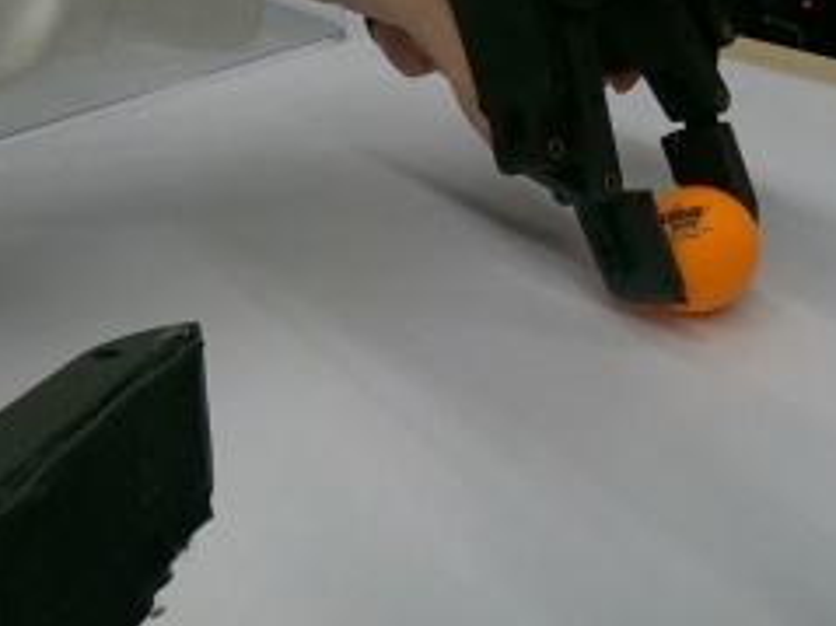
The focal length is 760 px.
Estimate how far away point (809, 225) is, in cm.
29.3
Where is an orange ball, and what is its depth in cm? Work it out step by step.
Position in the image: (711, 229)
Edges: (704, 185), (718, 307)
Size in the image = √((718 - 704)² + (307 - 185)²) = 123 px
True size ≈ 3.8 cm
Distance from the camera = focal length × true size / size in the image = 760 × 3.8 / 123 = 23.5 cm
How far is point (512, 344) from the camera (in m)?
0.242
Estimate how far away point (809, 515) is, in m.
0.186
